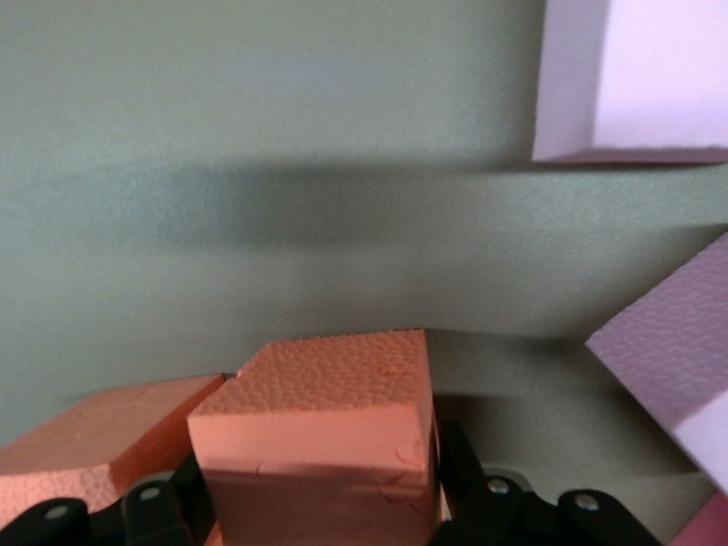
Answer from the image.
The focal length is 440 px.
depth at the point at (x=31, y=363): 18.9 centimeters
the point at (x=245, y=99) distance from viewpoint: 15.3 centimeters
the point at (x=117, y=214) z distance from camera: 16.9 centimeters
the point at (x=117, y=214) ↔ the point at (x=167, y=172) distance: 2.8 centimeters
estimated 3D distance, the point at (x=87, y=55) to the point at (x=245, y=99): 6.3 centimeters
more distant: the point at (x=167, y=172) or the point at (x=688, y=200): the point at (x=167, y=172)
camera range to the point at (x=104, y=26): 15.6 centimeters
